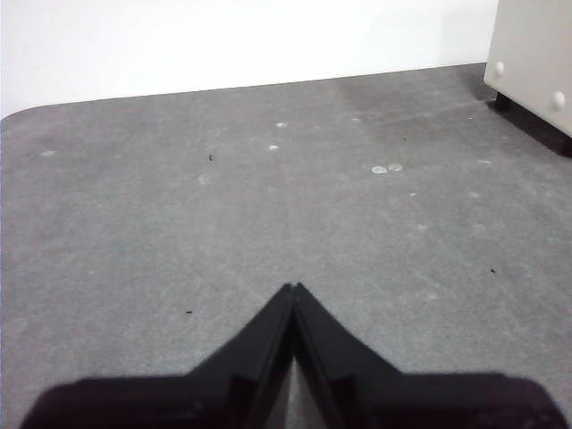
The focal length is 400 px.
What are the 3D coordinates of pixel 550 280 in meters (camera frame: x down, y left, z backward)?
(0.046, -0.180, -0.285)

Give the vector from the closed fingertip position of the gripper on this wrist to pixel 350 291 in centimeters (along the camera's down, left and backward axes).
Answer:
(2.5, -4.0, -16.4)

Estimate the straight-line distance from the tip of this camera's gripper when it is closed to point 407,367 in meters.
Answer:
0.14

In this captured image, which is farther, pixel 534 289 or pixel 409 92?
pixel 409 92

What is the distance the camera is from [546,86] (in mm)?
434

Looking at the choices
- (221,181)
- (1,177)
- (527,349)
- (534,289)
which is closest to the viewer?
(527,349)

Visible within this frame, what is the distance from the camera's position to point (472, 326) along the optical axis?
25.6 centimetres

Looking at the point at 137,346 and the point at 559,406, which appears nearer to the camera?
the point at 559,406

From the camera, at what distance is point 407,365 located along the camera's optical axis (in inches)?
9.28

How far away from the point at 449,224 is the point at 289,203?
0.14 metres

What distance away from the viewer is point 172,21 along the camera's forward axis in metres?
0.63

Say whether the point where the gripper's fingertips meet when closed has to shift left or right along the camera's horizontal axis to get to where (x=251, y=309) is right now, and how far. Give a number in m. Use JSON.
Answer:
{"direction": "left", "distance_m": 0.029}

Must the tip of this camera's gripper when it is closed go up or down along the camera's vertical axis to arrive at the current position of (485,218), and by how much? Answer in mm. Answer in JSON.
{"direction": "up", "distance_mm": 27}

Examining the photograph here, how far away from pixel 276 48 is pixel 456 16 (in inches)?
12.10

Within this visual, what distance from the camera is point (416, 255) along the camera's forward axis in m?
0.32

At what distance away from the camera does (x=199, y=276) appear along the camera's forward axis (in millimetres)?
309

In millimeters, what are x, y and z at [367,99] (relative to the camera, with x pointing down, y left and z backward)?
(-174, -113, -612)

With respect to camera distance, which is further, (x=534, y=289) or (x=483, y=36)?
(x=483, y=36)

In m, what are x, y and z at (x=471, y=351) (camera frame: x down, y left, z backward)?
(0.081, -0.106, -0.241)

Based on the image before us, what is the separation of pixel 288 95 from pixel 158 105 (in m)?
0.21

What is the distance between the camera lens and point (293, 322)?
0.360 ft

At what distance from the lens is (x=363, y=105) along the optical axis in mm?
595

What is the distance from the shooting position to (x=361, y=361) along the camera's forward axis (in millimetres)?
83

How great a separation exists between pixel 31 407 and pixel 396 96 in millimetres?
574

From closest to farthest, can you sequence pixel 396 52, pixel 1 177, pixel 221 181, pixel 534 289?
pixel 534 289
pixel 221 181
pixel 1 177
pixel 396 52

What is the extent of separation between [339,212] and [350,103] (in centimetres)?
29.0

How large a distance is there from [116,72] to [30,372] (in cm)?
54.5
